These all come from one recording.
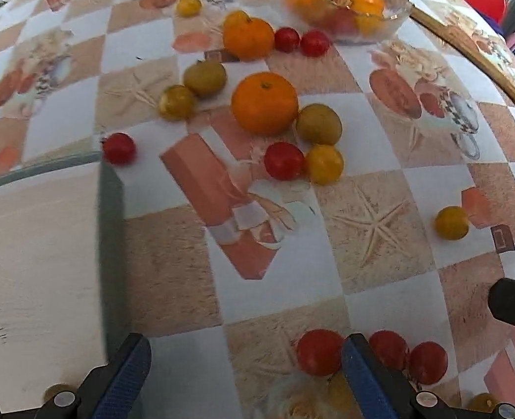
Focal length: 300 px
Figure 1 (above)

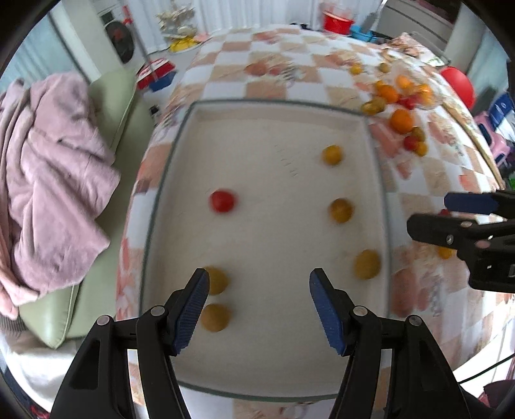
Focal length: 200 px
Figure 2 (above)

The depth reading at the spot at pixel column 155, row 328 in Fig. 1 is 13.6 centimeters.
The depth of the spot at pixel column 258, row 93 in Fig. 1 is 15.9 centimeters.
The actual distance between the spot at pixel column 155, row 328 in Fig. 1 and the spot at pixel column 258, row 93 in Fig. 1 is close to 13.4 centimeters.
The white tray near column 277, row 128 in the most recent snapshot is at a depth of 21.9 centimeters.
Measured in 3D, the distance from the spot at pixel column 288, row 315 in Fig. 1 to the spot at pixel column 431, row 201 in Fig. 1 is 11.7 centimeters.
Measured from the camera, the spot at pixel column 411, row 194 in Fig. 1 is 17.3 centimeters away.
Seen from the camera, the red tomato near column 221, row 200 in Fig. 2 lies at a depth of 17.3 centimeters.
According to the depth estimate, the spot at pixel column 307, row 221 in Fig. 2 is 18.4 centimeters from the camera.
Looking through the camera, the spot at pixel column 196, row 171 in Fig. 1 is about 17.1 centimeters away.
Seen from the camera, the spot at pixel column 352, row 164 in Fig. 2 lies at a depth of 20.2 centimeters.
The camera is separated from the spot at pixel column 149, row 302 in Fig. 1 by 14.1 centimeters.
